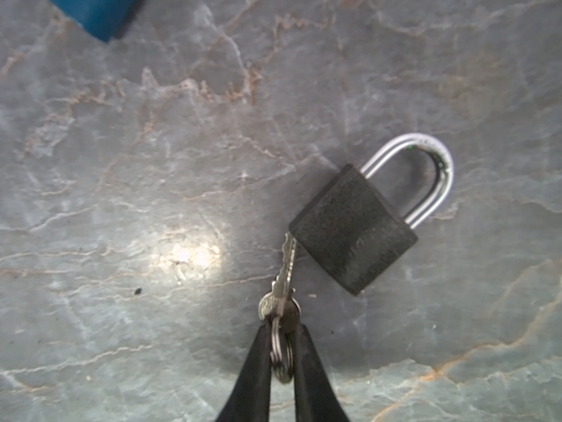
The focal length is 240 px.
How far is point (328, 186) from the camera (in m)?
0.076
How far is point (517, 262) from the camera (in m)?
0.087
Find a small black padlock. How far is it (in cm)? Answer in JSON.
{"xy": [349, 229], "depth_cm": 7.4}
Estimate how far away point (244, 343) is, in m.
0.098
